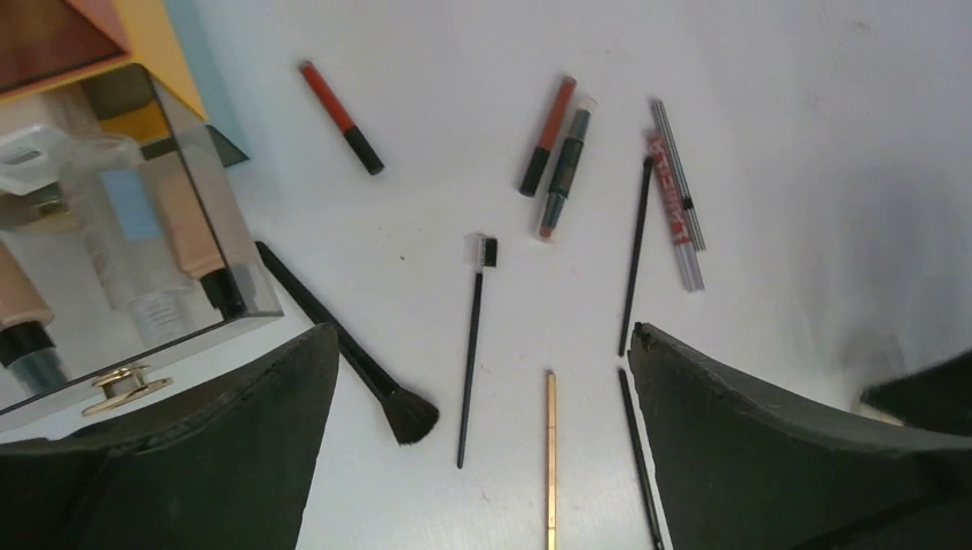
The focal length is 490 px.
**If the gripper moved a little to the right in this view, would it get closer to the red tube?**
No.

**Reading the image line by line, starting at the top like a page of text, which of the spoolie wand or the red tube comes earlier?**
The red tube.

**Turned upside down, would this picture show the red tube on the gripper's left?**
No.

